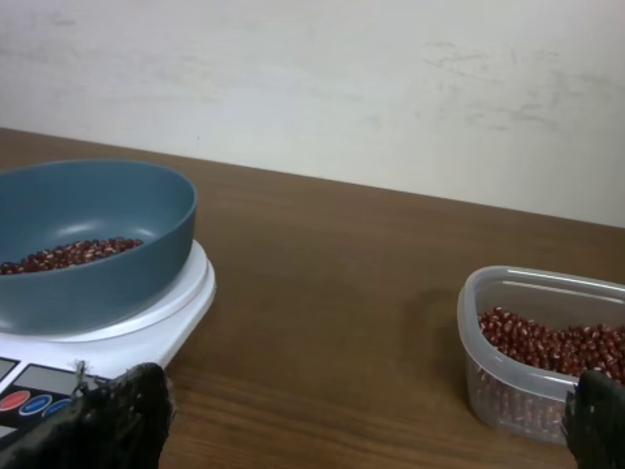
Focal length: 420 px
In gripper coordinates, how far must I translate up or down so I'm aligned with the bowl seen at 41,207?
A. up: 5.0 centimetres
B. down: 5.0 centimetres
B
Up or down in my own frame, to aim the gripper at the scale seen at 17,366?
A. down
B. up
A
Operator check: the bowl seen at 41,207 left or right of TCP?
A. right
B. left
B
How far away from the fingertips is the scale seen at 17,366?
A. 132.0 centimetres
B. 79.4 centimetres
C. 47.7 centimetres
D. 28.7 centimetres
D
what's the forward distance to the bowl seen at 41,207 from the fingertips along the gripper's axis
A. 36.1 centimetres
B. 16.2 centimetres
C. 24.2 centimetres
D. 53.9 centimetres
C
